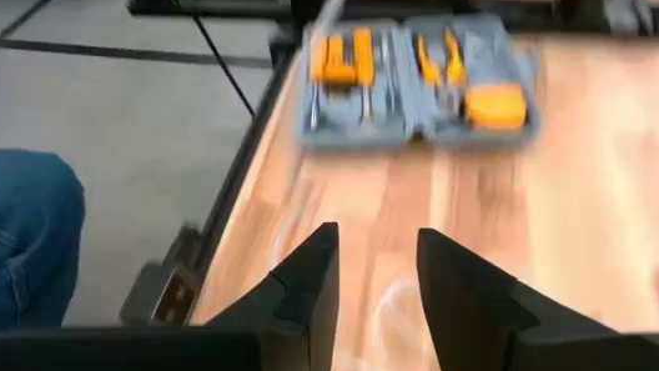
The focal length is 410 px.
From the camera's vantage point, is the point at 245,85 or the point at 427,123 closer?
the point at 427,123

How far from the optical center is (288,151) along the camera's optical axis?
0.42 metres

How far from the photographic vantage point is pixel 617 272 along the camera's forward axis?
0.32 meters

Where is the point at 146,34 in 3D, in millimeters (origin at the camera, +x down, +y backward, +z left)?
(-722, -1921, 871)

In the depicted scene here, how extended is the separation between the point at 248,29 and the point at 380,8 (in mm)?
1481

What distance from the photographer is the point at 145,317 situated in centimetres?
27.4

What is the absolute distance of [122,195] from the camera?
1360mm

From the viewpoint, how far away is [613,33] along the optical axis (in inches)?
19.08

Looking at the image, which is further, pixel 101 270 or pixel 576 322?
pixel 101 270

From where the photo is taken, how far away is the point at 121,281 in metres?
1.18

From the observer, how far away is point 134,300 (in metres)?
0.28

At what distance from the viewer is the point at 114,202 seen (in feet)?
4.42

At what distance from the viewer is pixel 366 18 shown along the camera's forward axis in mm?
539

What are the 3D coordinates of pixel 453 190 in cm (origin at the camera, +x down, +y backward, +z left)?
(0.5, -37.9, -11.8)

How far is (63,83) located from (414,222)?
6.252 ft

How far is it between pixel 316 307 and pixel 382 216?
12.16 inches

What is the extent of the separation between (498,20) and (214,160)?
1113 millimetres

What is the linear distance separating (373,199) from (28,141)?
5.457 feet

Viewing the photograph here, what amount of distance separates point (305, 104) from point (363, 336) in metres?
0.24

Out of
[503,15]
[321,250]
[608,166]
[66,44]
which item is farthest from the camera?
[66,44]

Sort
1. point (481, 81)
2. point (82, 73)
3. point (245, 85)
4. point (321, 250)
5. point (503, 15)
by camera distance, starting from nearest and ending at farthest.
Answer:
point (321, 250)
point (481, 81)
point (503, 15)
point (245, 85)
point (82, 73)

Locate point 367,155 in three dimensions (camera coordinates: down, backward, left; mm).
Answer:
(-31, -414, -39)

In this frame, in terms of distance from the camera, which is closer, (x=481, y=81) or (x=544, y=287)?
(x=544, y=287)
